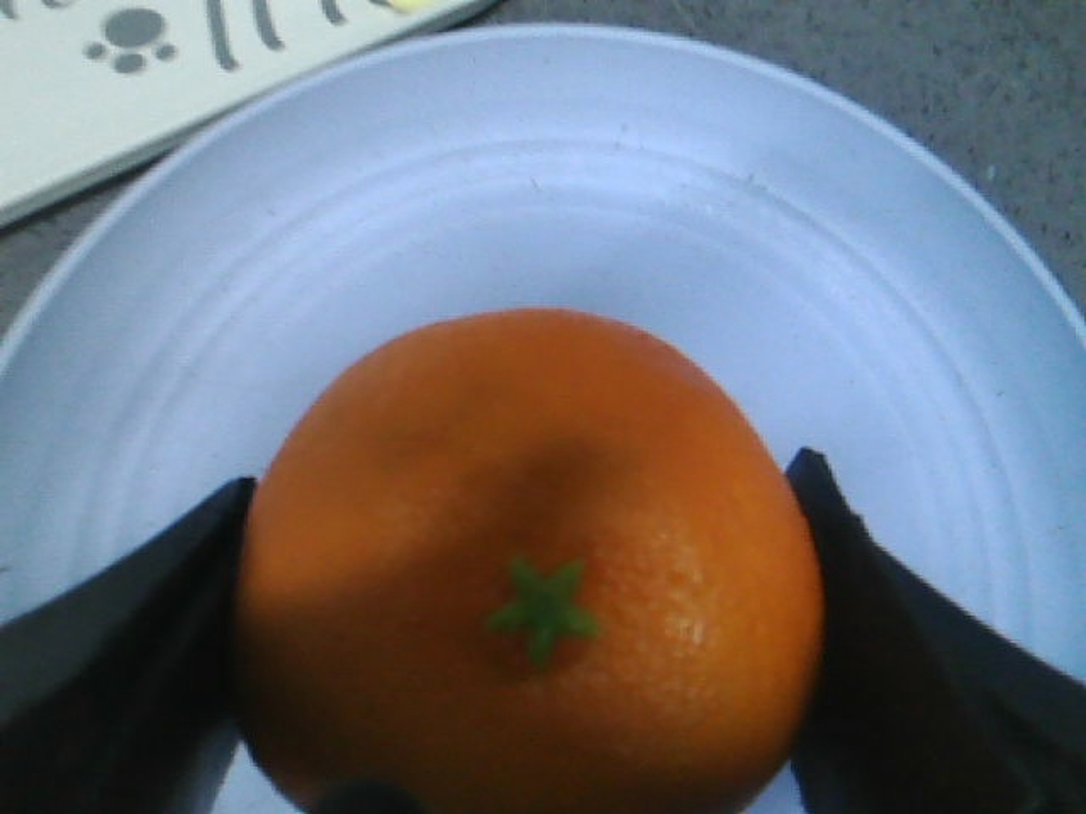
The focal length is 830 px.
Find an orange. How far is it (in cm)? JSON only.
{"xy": [503, 457], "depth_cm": 8.5}
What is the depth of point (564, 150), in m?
0.194
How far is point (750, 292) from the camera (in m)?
0.195
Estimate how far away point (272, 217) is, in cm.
18.0
